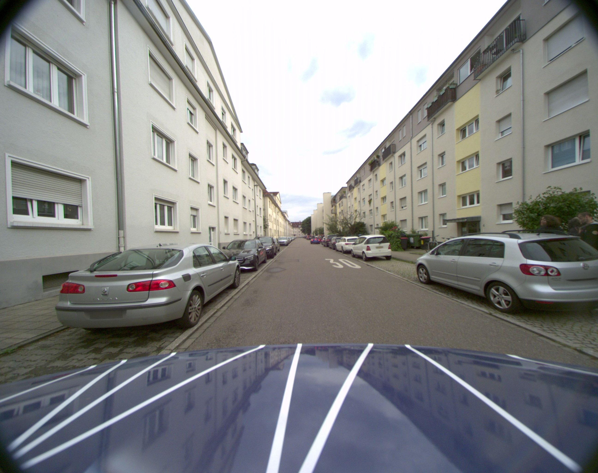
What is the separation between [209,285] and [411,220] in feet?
82.2

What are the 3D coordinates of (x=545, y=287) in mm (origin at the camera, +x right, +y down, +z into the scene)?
(4195, 828, 3593)

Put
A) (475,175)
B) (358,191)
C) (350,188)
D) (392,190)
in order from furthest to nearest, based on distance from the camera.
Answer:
(350,188), (358,191), (392,190), (475,175)

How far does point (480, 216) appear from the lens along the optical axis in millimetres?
15018

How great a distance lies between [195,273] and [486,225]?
18408 millimetres

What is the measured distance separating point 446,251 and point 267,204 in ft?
133

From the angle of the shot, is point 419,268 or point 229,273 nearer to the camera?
point 229,273

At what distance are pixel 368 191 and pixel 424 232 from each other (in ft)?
62.3

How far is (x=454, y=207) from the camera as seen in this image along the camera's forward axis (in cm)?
1759

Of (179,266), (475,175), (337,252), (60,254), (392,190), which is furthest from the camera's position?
(392,190)

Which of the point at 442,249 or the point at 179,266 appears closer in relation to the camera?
the point at 179,266

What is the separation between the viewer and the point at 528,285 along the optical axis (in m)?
3.67

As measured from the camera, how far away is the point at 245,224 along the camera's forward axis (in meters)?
25.4

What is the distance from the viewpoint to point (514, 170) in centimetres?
1257

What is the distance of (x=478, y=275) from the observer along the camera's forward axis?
465 centimetres

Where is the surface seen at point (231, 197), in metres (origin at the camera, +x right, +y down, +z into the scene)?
(-6.27, -3.80, 19.23)

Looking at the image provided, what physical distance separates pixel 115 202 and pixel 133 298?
20.5 feet

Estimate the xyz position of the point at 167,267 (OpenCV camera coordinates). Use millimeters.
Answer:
(-2162, 465, 3429)

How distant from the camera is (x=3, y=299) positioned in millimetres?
4411

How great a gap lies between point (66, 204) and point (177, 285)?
554 cm

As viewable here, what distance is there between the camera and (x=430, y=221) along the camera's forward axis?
822 inches

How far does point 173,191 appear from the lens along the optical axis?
1026 cm

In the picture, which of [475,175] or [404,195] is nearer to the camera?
[475,175]
